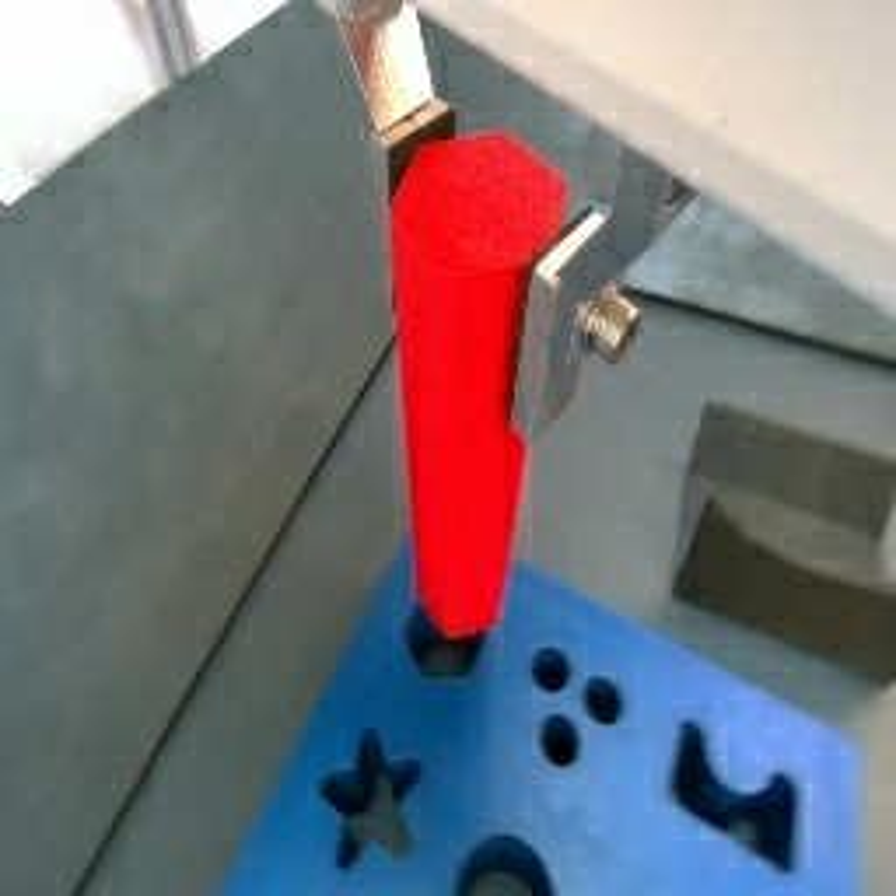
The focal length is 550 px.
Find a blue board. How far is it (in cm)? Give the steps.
Position in the image: (572, 747)
Opposite edges: (309, 722), (813, 722)
Size in pixels = 813 - 309 = 504 px
Real size ≈ 23.4 cm
Depth = focal length · real size / size in pixels = 550 · 23.4 / 504 = 25.5 cm
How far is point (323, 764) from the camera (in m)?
0.249
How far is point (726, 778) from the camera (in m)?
0.239
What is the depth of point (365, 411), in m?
0.436
